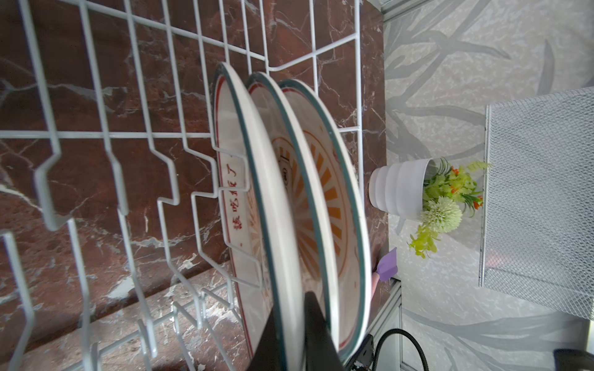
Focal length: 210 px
**Question:** If the robot turned its wrist camera as little as possible so that the white flowerpot just slipped out of view, would it turn left or right?
**Answer:** Left

**Question:** In a left-to-right mirrored copy of this picture, which half holds the white flowerpot: right or left?
**Answer:** Left

